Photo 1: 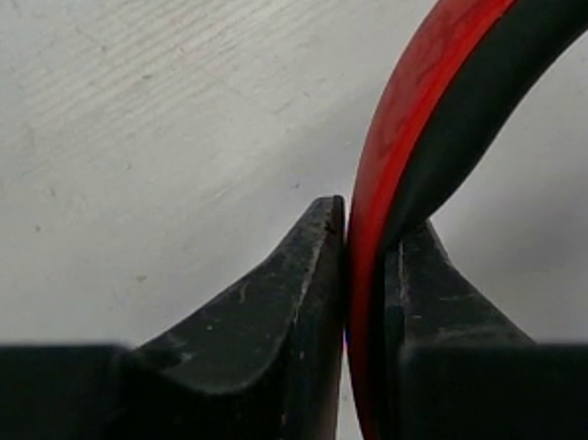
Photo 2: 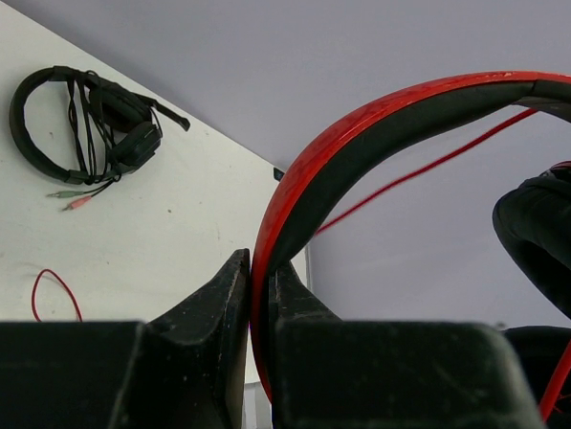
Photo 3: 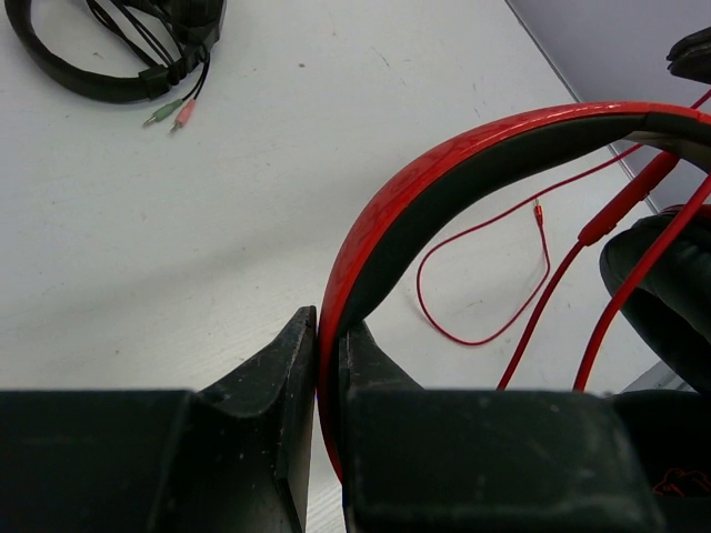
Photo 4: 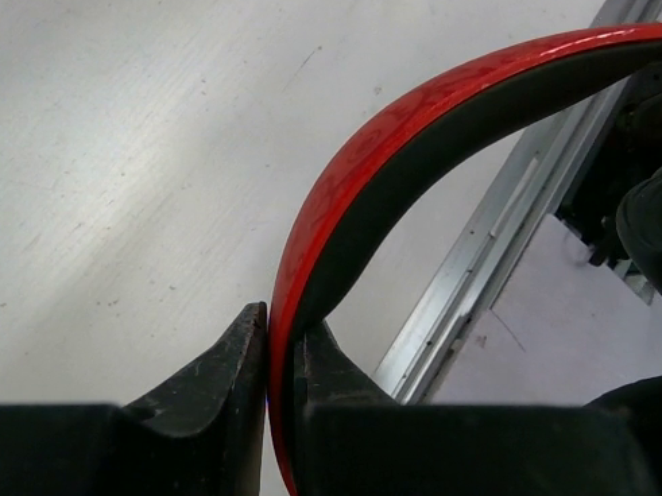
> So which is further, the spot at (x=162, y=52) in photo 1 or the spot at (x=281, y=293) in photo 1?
That would be the spot at (x=162, y=52) in photo 1.
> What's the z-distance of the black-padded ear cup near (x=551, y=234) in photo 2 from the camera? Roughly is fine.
5 inches or so.
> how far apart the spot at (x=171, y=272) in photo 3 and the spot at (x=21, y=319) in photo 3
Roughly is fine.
Around 4 inches.
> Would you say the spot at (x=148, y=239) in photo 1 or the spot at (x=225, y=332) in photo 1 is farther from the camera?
I think the spot at (x=148, y=239) in photo 1.
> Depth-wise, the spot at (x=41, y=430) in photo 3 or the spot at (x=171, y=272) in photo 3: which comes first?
It's the spot at (x=41, y=430) in photo 3.
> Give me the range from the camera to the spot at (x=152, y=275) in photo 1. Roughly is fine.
Approximately 10 inches.
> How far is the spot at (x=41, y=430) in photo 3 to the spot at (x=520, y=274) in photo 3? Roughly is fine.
They're about 20 inches apart.
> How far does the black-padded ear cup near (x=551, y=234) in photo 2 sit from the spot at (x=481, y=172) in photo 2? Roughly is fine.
I get 29 inches.
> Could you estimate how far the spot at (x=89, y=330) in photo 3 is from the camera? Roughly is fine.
It's about 13 inches away.
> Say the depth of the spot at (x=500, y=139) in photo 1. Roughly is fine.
That's 11 inches.
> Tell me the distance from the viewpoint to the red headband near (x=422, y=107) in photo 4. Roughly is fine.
It's 4 inches away.
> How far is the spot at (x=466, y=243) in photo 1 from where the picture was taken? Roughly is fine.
Looks like 11 inches.
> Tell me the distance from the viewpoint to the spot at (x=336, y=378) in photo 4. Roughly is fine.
The camera is 4 inches from the spot at (x=336, y=378) in photo 4.
